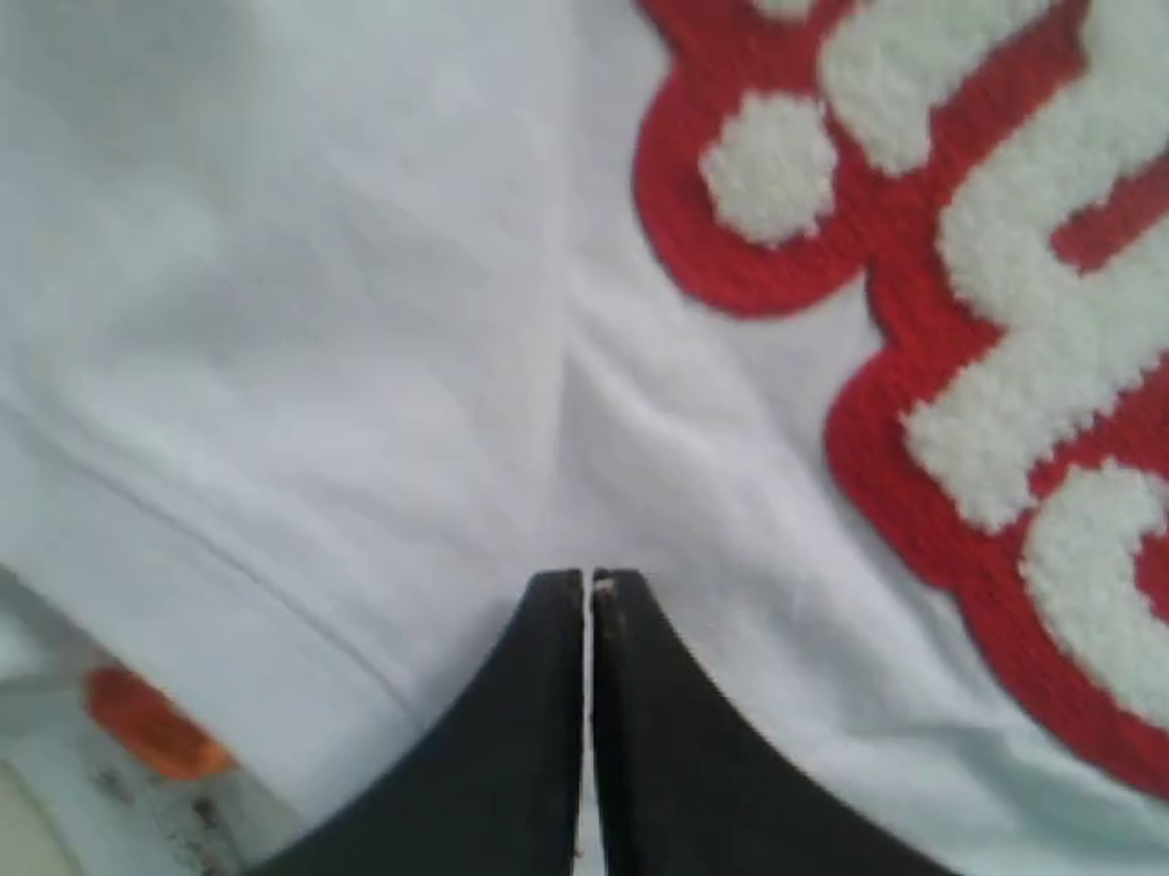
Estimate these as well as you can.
Question: Tell me how far into the scene the orange tag at (156, 721) sits, measured from the camera.
A) 150 mm B) 408 mm C) 248 mm D) 91 mm
Answer: A

Question: Tell me the actual length of the orange tag at (156, 721). Give it in mm.
Answer: 26 mm

